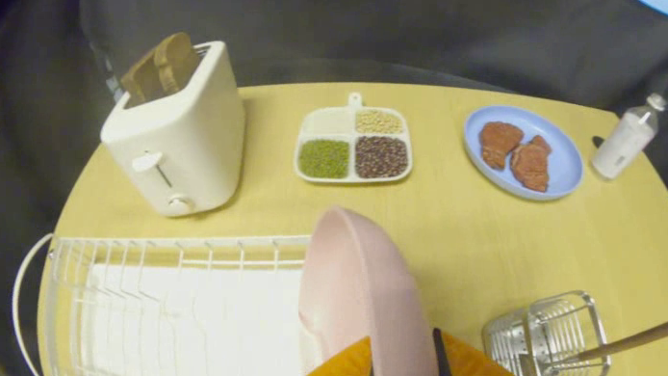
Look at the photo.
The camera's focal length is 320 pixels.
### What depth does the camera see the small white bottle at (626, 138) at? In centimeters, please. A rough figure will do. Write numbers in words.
Thirty-one centimetres.

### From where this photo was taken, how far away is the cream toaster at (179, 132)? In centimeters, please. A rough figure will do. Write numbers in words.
Twenty-nine centimetres.

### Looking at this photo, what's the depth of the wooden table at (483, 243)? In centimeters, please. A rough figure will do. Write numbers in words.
Thirty-three centimetres.

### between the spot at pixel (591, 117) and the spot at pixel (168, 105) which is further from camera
The spot at pixel (591, 117).

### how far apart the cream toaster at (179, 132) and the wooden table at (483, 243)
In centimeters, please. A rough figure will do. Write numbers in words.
Thirty-six centimetres.

